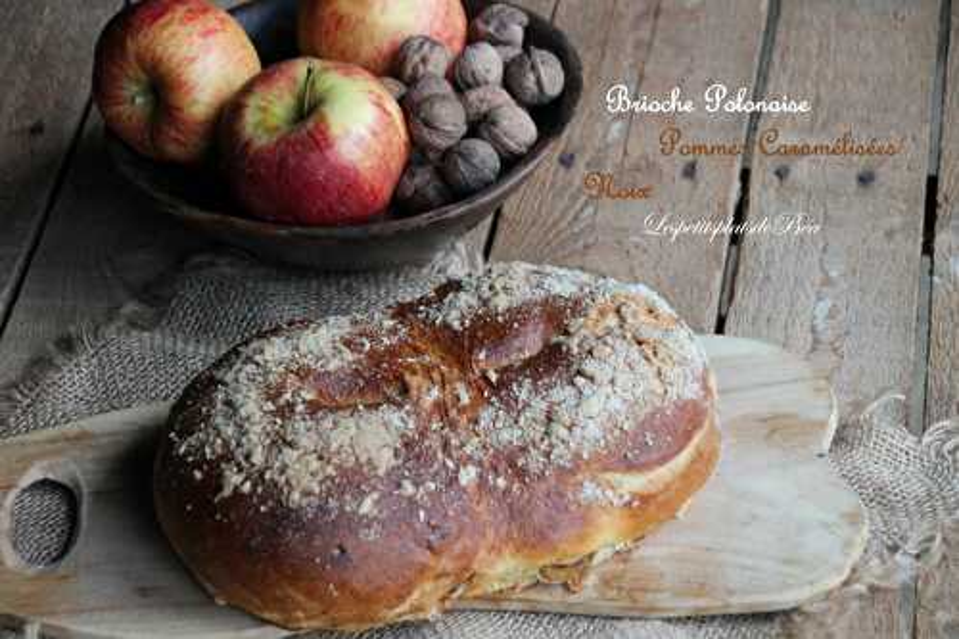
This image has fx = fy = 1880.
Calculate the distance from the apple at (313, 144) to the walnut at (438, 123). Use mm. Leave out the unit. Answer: 61
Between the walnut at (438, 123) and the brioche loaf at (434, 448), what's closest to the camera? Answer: brioche loaf
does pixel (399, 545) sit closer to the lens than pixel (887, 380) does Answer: Yes.
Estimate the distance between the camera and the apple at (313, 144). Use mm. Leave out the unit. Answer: 819
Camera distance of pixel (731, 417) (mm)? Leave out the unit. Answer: 798
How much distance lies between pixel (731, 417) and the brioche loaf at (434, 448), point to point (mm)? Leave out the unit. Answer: 149
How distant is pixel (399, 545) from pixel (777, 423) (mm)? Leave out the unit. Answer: 187
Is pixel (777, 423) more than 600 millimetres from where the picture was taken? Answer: Yes.
